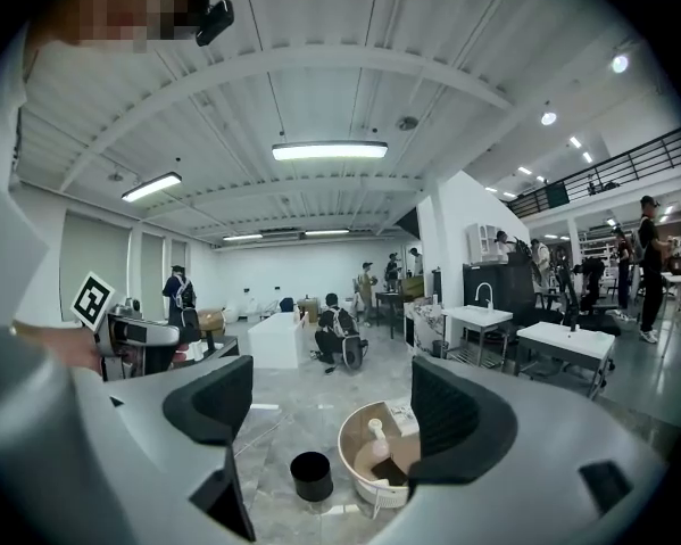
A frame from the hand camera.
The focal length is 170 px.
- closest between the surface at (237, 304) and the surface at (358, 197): The surface at (358, 197).
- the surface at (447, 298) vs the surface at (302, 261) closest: The surface at (447, 298).
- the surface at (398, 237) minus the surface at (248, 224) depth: 1.21 metres.
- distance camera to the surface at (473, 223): 3.15 metres.
